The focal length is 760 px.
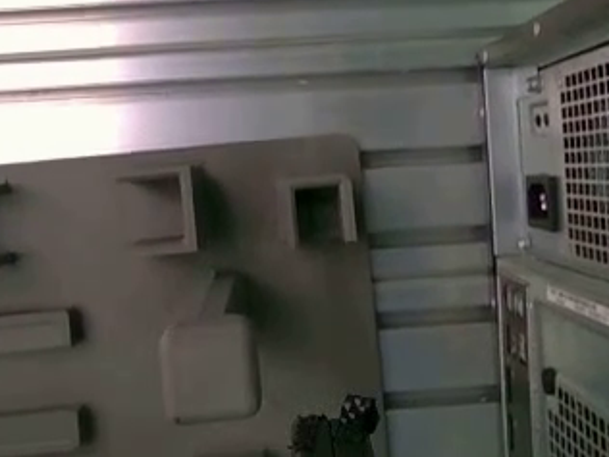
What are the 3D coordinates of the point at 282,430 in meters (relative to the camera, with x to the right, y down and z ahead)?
(-0.011, 0.097, 0.380)

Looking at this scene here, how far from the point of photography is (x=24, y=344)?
0.362 m

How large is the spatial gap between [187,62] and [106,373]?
156mm

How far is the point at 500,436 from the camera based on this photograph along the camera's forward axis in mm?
392

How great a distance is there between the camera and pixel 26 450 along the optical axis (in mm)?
364

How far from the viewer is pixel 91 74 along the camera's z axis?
0.370 metres

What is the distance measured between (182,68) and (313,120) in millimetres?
70

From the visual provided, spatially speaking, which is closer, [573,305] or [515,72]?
[573,305]

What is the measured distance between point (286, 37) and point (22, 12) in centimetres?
13.2

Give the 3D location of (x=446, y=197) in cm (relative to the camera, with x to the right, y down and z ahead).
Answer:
(7.1, -1.6, 38.2)

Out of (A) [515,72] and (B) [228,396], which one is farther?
(A) [515,72]

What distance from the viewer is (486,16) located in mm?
377

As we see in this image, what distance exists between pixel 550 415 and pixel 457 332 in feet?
0.254

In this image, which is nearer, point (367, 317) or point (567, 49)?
point (567, 49)

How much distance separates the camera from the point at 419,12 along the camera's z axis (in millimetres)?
375

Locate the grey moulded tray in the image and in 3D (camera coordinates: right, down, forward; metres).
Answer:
(76,259), at (-0.110, 0.015, 0.369)

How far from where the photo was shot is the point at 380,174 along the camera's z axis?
38.0cm

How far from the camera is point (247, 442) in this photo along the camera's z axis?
1.246 ft
